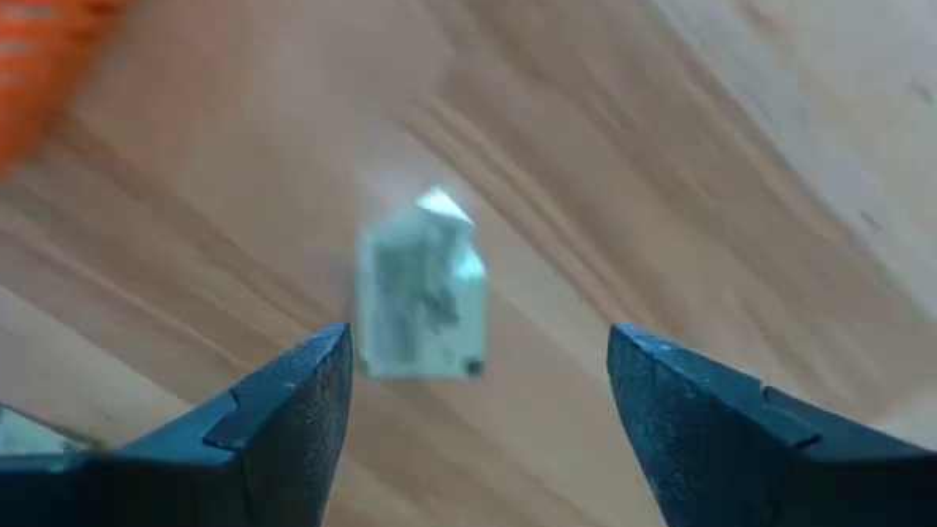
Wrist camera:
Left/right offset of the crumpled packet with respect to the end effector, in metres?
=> left: 0.015 metres
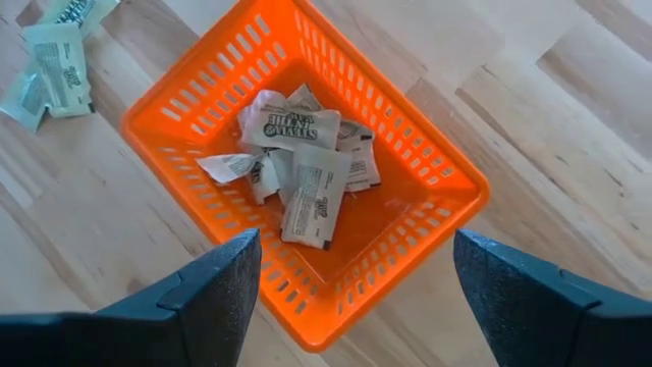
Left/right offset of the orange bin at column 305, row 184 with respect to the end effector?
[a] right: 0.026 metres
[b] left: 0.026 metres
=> [b]
